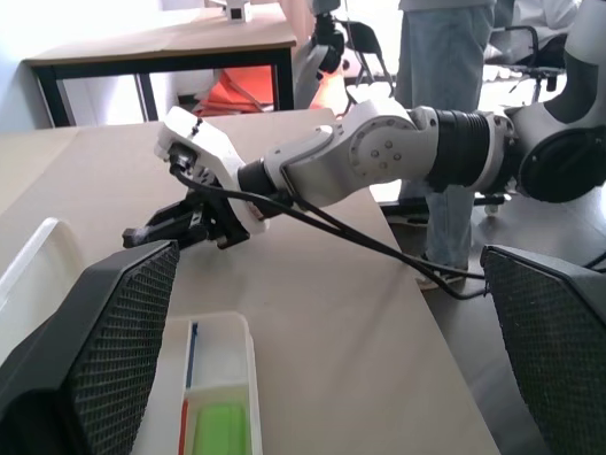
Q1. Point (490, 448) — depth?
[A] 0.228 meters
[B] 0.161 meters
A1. [A] 0.228 meters

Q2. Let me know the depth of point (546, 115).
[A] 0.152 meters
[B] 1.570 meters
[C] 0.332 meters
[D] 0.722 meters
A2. [C] 0.332 meters

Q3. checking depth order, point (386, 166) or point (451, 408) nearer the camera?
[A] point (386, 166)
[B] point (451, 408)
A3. [B] point (451, 408)

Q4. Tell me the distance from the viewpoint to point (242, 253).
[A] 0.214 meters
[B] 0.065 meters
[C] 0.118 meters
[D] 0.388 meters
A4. [D] 0.388 meters

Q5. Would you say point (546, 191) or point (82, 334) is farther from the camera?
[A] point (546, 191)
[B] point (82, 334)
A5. [A] point (546, 191)

